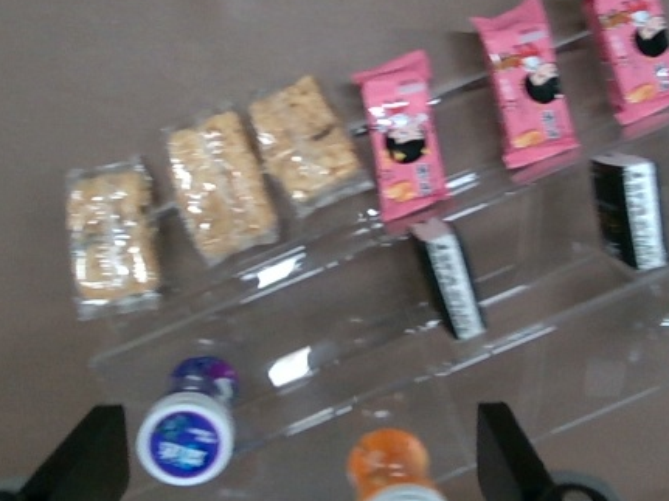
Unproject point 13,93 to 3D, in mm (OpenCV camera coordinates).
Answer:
(-266, -130, 488)

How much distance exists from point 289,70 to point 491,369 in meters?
0.326

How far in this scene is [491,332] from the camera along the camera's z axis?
55.3 centimetres

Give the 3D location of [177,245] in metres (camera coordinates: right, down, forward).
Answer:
(-0.134, -0.005, 0.515)

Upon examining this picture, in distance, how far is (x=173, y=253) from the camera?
51.7 cm

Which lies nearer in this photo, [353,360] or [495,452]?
[495,452]

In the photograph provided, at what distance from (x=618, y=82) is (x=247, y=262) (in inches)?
13.19

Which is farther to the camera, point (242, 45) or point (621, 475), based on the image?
point (621, 475)

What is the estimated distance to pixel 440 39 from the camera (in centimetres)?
49.6

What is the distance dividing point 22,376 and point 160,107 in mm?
266

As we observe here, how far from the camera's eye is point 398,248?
515 mm

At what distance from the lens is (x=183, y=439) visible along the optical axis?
37.3cm

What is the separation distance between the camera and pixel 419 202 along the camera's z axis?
462 millimetres

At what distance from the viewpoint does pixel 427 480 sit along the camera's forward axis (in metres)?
0.350

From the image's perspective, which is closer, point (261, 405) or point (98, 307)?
point (98, 307)

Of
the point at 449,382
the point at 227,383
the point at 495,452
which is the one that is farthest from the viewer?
the point at 449,382

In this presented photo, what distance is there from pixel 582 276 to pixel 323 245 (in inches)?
9.47

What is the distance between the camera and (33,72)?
485 millimetres

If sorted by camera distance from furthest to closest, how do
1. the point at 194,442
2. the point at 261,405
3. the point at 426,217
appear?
1. the point at 261,405
2. the point at 426,217
3. the point at 194,442

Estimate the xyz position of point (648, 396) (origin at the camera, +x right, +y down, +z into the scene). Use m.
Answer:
(0.299, 0.139, 0.573)

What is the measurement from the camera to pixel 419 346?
54.2 cm

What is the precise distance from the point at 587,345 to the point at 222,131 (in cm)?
38.4

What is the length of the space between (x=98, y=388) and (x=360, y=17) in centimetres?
39.7
